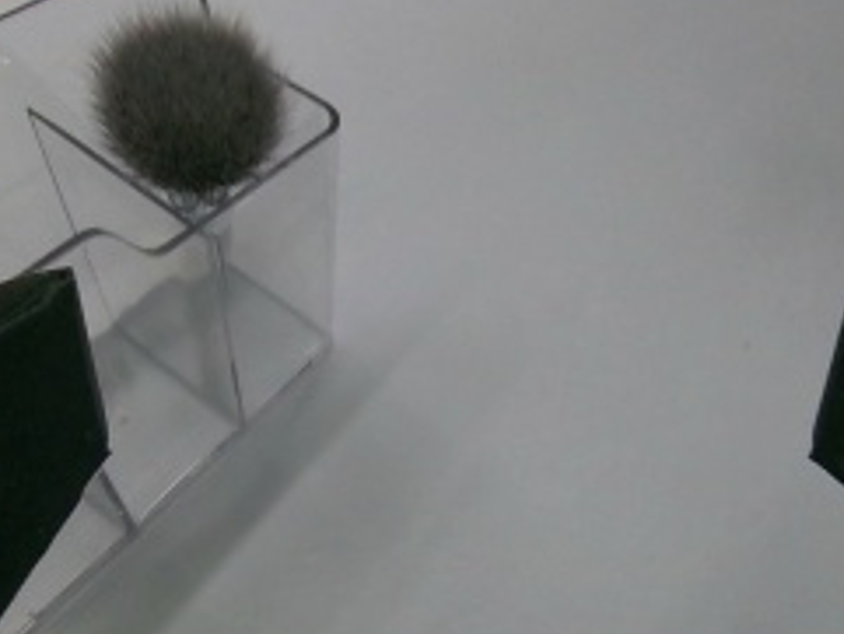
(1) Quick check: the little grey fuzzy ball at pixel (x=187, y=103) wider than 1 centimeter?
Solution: Yes
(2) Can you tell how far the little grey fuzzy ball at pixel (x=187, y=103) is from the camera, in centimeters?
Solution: Approximately 10.6 centimeters.
